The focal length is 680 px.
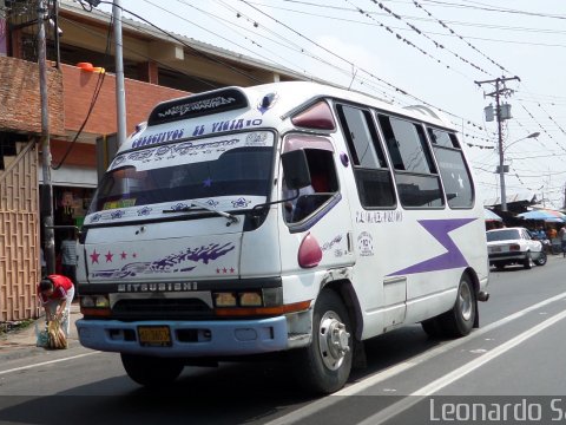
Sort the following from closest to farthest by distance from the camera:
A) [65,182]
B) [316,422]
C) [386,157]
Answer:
1. [316,422]
2. [386,157]
3. [65,182]

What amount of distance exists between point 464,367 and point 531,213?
34594 mm

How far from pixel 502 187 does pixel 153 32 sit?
28.6 metres

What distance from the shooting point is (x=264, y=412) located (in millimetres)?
5772

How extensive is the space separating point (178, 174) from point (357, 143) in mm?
1989

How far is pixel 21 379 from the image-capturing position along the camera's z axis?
833 cm

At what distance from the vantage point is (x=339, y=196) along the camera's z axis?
6.37 metres

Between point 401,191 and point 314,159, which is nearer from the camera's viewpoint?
point 314,159

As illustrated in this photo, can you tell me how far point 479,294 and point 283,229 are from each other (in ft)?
17.2

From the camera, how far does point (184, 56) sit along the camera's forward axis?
72.2 feet

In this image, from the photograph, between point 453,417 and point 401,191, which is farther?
point 401,191

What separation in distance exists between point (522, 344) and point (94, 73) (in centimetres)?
1238

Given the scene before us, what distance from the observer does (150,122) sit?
6962 mm

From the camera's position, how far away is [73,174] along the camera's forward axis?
17115 millimetres

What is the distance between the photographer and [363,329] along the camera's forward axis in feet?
21.5

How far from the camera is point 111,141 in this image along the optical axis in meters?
12.7

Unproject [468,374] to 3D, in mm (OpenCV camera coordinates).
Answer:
(1903, 1661, 6972)

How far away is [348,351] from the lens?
20.8ft

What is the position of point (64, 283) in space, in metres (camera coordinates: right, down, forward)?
(-3.51, 1.15, 10.84)

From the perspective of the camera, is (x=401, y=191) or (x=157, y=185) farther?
(x=401, y=191)

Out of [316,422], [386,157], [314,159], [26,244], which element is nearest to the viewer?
[316,422]

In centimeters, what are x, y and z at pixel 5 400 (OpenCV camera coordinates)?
(-286, 194, 695)

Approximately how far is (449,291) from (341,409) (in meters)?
3.46
